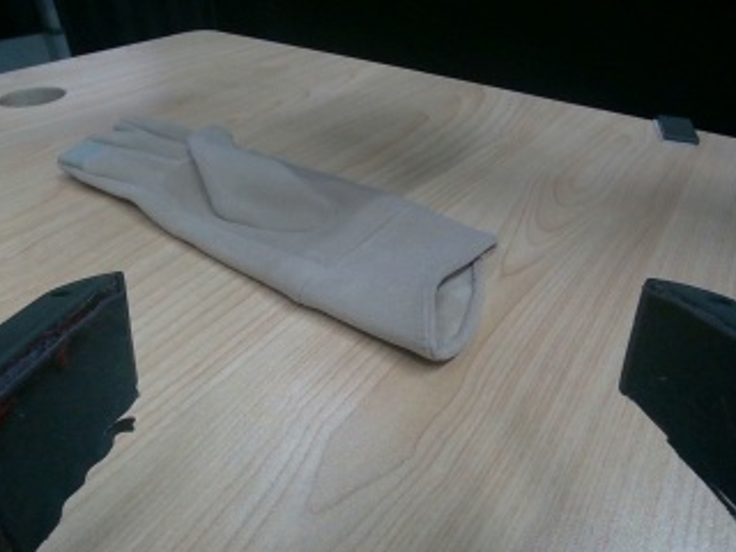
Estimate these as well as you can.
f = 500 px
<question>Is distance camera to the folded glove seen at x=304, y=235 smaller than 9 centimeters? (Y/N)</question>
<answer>N</answer>
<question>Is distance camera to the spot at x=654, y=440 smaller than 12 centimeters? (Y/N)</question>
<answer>N</answer>
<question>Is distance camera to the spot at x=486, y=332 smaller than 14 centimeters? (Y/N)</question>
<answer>N</answer>
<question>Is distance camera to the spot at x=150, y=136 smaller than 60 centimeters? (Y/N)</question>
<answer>Y</answer>
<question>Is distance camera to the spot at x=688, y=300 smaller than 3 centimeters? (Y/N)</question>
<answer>N</answer>
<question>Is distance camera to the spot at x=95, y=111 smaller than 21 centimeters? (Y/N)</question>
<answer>N</answer>
